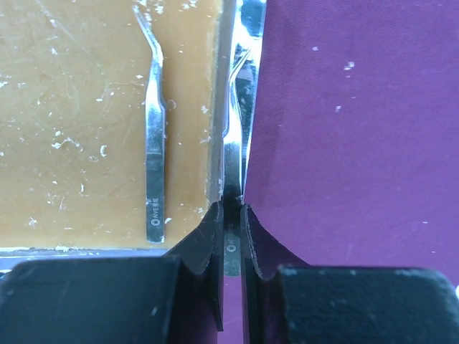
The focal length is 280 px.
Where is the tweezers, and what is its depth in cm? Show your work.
Location: (155, 109)
Edge pixels: (147, 21), (160, 242)
Size in the image = sqrt((160 - 147)**2 + (242 - 21)**2) = 221 px
Actual size ~ 11.4 cm
Depth = focal length * actual size / size in the image = 280 * 11.4 / 221 = 14.4 cm
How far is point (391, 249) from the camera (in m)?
0.20
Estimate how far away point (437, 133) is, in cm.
16.7
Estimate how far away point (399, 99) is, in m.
0.15
